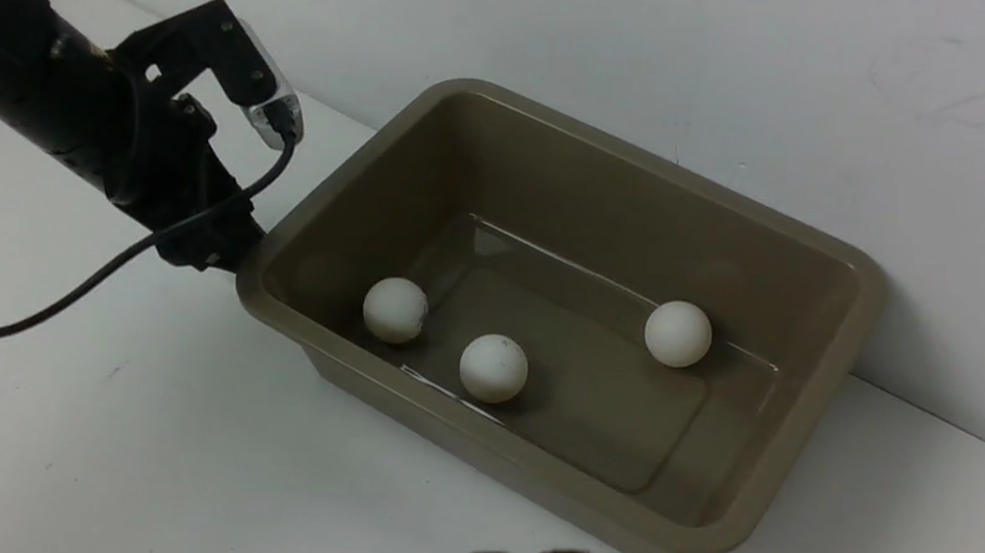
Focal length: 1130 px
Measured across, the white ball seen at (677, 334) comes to 0.04 m.
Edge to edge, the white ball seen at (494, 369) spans 0.04 m.
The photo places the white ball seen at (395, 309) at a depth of 0.69 m.
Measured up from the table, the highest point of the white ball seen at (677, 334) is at 0.04 m.
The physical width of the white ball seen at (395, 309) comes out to 0.04 m.
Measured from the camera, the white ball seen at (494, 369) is 0.66 m away.
